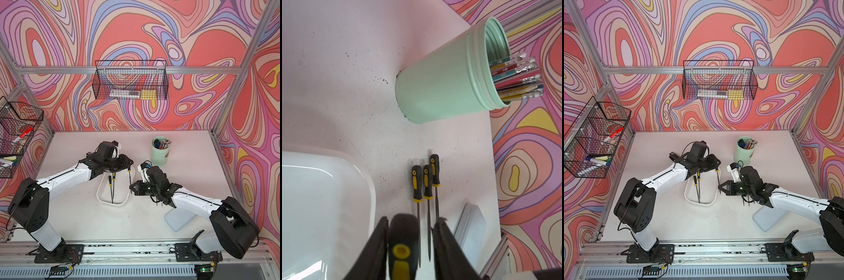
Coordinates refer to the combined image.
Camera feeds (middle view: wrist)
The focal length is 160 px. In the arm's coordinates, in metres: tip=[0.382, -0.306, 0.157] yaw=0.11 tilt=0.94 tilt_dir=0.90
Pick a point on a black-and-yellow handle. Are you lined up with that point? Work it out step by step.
Black-and-yellow handle: at (401, 236)
Where the gripper would land, going straight down: (333, 194)
Gap right in the image ≈ -0.020 m, ignoring height (the point only appears right of the landing spot because of the viewpoint)
Gap up in the image ≈ 0.004 m
Image right, in the arm's axes = (cos(yaw), sin(yaw)) = (cos(0.11), sin(0.11)) = (0.994, 0.110)
Image up, in the arm's axes = (-sin(yaw), cos(yaw)) = (-0.110, 0.994)
Move = gap right * image right + gap up * image up = -0.020 * (0.994, 0.110) + 0.004 * (-0.110, 0.994) = (-0.020, 0.002) m
Goal = tip + move = (0.382, -0.306) + (-0.020, 0.002) = (0.362, -0.304) m
Length of the move = sqrt((-0.020)^2 + 0.002^2) = 0.02010 m
Lined up (within 0.02 m)? 0.02010 >= 0.02, so no
